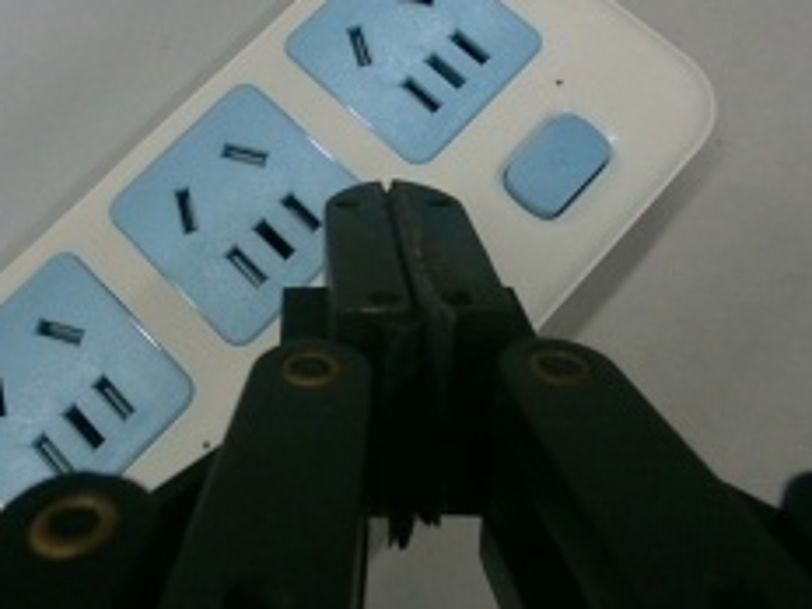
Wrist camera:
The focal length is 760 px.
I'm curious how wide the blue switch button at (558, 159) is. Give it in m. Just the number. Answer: 0.012
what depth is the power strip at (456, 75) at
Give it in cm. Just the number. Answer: 13.5
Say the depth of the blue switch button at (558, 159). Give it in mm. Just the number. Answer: 128
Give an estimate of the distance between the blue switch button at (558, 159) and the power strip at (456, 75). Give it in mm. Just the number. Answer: 23
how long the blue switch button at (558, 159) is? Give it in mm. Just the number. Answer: 19
